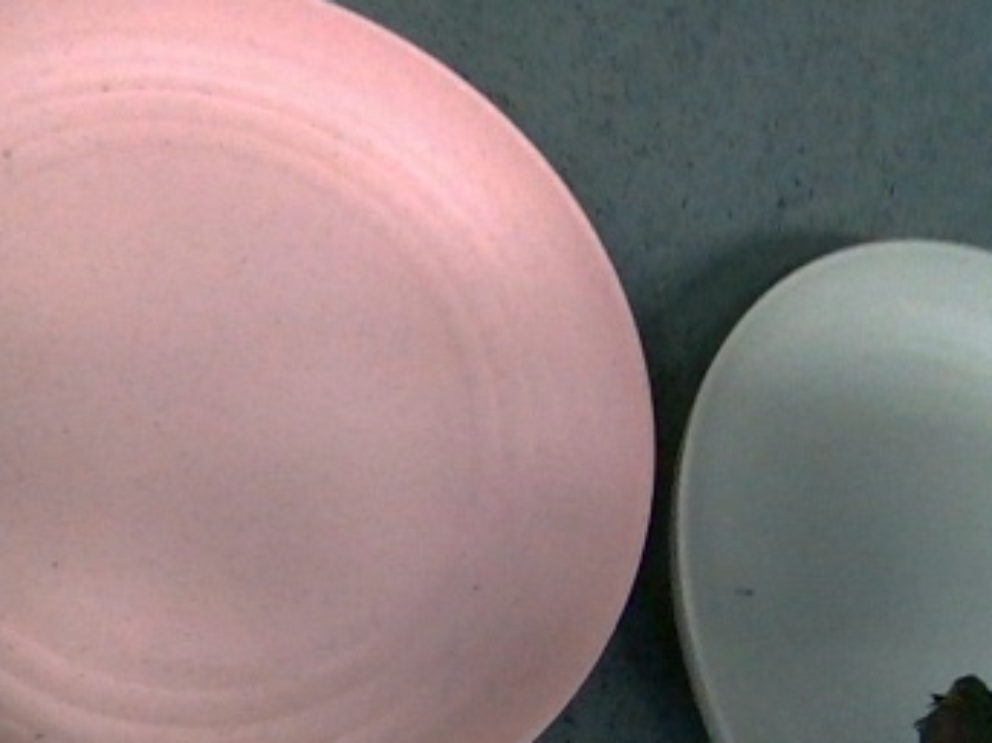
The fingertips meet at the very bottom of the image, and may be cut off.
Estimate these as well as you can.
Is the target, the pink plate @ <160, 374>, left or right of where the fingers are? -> left
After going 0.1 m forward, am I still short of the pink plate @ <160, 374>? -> Yes
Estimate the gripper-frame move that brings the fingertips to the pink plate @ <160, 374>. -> Left by 0.052 m, down by 0.051 m, forward by 0.183 m
